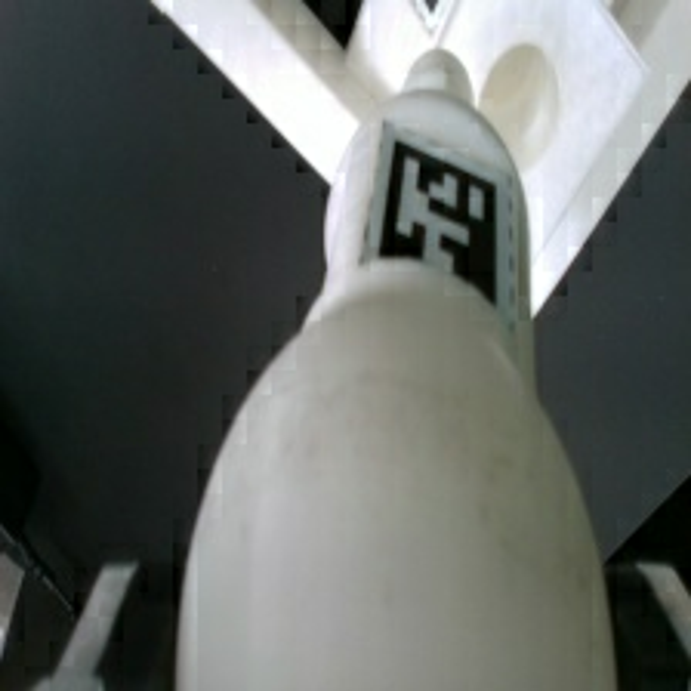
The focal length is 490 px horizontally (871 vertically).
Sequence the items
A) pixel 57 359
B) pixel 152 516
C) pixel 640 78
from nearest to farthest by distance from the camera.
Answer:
1. pixel 640 78
2. pixel 57 359
3. pixel 152 516

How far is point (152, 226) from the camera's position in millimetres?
256

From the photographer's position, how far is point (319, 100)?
0.19 meters

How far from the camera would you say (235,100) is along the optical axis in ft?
0.75

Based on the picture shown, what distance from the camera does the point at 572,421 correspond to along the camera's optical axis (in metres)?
0.29

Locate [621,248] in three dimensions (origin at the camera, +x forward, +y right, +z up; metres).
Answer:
(0.245, 0.136, 0.026)

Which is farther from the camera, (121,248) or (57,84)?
(121,248)

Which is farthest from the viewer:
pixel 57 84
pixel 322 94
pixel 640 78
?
pixel 57 84

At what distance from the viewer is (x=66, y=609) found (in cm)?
37.0

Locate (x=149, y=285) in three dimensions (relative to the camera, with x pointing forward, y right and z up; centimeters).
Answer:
(27.0, -11.1, 1.7)

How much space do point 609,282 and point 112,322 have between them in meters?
0.27

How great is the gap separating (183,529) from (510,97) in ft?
0.90

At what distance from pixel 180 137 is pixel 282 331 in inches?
3.10

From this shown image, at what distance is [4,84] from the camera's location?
23.2 cm

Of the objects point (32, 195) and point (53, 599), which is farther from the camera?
point (53, 599)

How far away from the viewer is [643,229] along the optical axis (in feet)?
0.79

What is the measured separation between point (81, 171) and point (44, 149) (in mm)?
18

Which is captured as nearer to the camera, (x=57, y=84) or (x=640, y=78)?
(x=640, y=78)

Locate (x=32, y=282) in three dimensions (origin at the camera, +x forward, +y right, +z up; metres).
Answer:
(0.273, -0.178, 0.018)

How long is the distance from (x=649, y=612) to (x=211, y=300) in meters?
0.23

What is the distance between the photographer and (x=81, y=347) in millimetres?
289

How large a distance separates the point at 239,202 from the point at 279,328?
0.05 m

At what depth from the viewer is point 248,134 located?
0.768ft
